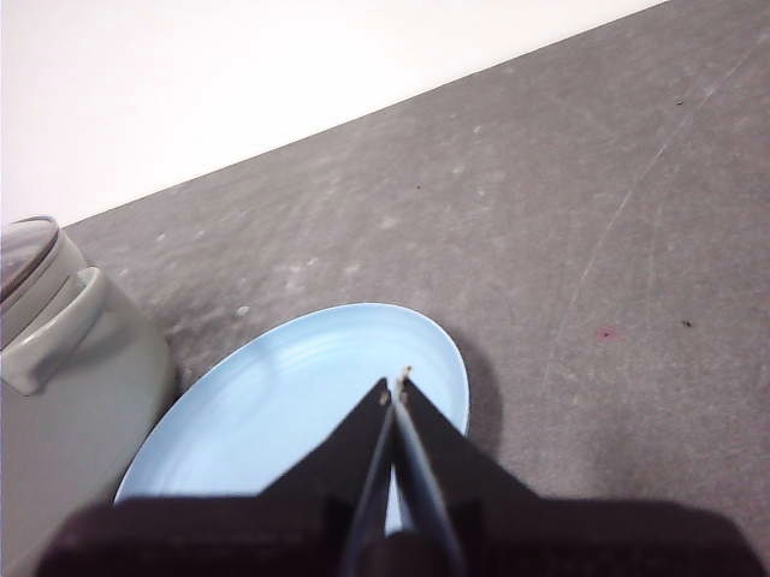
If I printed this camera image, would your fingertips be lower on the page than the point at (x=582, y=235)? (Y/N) Y.
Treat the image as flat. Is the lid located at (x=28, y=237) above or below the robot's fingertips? Above.
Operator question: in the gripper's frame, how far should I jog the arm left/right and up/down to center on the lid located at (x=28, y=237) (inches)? 9.5in to the left, 1.1in down.
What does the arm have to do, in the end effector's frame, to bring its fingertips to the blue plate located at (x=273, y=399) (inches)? 3.0in to the left, 4.6in down, 7.0in forward.
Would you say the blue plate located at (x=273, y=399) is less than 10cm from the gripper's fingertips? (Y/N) N.
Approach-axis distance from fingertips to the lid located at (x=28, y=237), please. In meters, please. 0.231m.
